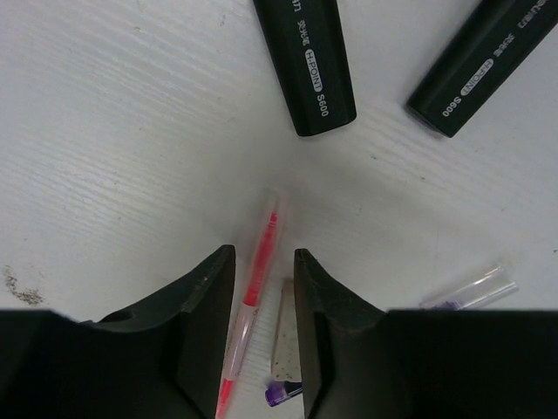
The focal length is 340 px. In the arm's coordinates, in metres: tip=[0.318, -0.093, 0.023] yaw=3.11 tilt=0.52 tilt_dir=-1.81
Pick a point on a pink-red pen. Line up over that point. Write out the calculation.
Pink-red pen: at (262, 261)
Going straight down, the gripper lands at: (261, 246)
Offset right in the picture ≈ 0.000 m
Offset up in the picture ≈ -0.008 m
Picture right, in the arm's axes = (cos(yaw), sin(yaw)) = (cos(3.11), sin(3.11)) = (-1.000, 0.032)
Picture up, in the arm's axes = (-sin(yaw), cos(yaw)) = (-0.032, -1.000)
Move = offset right × picture right + offset up × picture up = 0.000 × (-1.000, 0.032) + (-0.008) × (-0.032, -1.000) = (0.000, 0.008) m
New position = tip + move = (0.318, -0.093) + (0.000, 0.008) = (0.318, -0.085) m
Distance to move = √(0.000² + 0.008²) = 0.008 m
Lined up before moving (within 0.02 m)? 0.008 < 0.02, so yes
